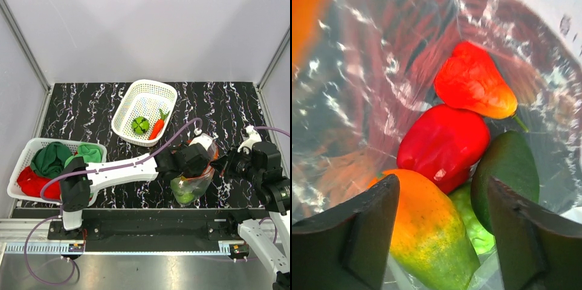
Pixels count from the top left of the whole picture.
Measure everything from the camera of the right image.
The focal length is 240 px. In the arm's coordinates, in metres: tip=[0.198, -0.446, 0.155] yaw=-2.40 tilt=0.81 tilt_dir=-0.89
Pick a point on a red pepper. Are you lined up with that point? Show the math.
Red pepper: at (442, 145)
Where the gripper would land if lowered vertically: (438, 167)
Gap right in the image ≈ 0.004 m
Gap up in the image ≈ 0.021 m
Image right, in the arm's axes = (cos(yaw), sin(yaw)) = (cos(-2.40), sin(-2.40)) = (-0.737, -0.675)
Image up, in the arm's axes = (-sin(yaw), cos(yaw)) = (0.675, -0.737)
Move = gap right × image right + gap up × image up = 0.004 × (-0.737, -0.675) + 0.021 × (0.675, -0.737) = (0.011, -0.018) m
Target = tip + move = (0.198, -0.446) + (0.011, -0.018) = (0.209, -0.464) m
Distance to move = √(0.011² + (-0.018)²) = 0.021 m
Lined up (within 0.02 m)? 0.021 ≥ 0.02, so no
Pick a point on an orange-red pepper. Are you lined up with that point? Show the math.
Orange-red pepper: at (473, 80)
Where the gripper would land if lowered vertically: (438, 167)
Gap right in the image ≈ 0.032 m
Gap up in the image ≈ 0.079 m
Image right, in the arm's axes = (cos(yaw), sin(yaw)) = (cos(-2.40), sin(-2.40)) = (-0.737, -0.675)
Image up, in the arm's axes = (-sin(yaw), cos(yaw)) = (0.675, -0.737)
Move = gap right × image right + gap up × image up = 0.032 × (-0.737, -0.675) + 0.079 × (0.675, -0.737) = (0.030, -0.080) m
Target = tip + move = (0.198, -0.446) + (0.030, -0.080) = (0.228, -0.526) m
Distance to move = √(0.030² + (-0.080)²) = 0.085 m
Lined up (within 0.02 m)? 0.085 ≥ 0.02, so no
